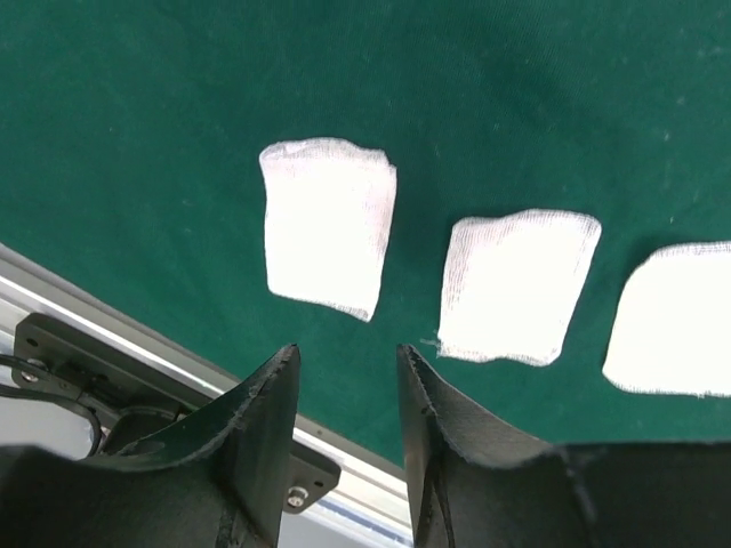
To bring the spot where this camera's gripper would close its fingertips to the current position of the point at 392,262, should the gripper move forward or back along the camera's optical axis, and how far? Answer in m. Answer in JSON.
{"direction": "forward", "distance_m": 0.026}

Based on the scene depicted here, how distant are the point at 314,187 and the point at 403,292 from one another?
56 mm

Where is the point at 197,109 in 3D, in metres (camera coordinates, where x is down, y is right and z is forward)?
(-0.058, -0.060, 0.151)

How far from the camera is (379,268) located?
177 mm

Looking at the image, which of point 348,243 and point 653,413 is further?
point 653,413

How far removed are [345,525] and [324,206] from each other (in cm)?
25.4

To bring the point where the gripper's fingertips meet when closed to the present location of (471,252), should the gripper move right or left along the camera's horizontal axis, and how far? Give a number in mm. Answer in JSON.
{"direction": "right", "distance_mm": 44}

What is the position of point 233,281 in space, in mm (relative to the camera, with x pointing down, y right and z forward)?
(2, -61, 195)

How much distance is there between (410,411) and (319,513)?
0.836ft

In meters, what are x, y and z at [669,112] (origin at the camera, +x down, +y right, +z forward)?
(-0.047, 0.085, 0.126)

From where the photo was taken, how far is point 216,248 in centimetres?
18.6

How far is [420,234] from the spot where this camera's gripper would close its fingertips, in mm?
51

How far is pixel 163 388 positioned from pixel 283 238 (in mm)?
133

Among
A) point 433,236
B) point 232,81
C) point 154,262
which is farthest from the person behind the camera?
point 154,262

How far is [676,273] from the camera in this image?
0.490ft

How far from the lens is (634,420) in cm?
20.2

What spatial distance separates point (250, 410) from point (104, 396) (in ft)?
0.76

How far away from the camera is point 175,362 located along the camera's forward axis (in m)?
0.24

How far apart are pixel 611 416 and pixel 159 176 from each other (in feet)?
0.72

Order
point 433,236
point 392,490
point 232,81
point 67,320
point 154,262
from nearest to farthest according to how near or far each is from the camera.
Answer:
point 232,81 → point 433,236 → point 154,262 → point 67,320 → point 392,490

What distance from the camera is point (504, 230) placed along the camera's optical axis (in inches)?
6.12

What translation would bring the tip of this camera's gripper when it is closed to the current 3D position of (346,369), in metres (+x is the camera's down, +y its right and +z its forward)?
(0.020, -0.005, 0.068)

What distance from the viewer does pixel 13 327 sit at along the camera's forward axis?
246mm

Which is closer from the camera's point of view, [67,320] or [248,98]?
[248,98]

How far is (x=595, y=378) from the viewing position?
191 millimetres

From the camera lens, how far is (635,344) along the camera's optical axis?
17.1 centimetres
